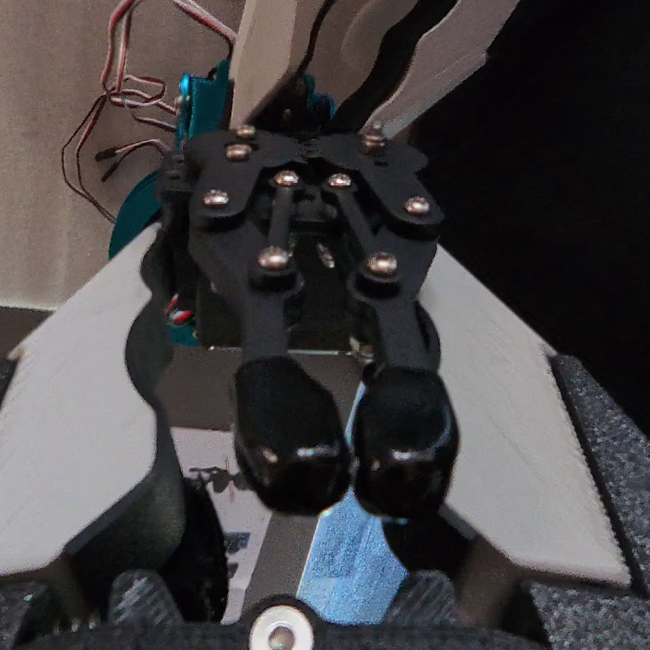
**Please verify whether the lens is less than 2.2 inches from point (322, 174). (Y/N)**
N

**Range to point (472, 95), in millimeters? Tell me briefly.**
Relative to the camera, point (472, 95) sits at a depth of 370 millimeters.

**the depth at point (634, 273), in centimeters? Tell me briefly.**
The camera sees point (634, 273) at a depth of 25.5 centimeters.

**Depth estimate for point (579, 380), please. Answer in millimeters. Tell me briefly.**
The estimated depth of point (579, 380) from the camera is 91 millimeters.

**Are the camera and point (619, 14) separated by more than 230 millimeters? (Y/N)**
Y

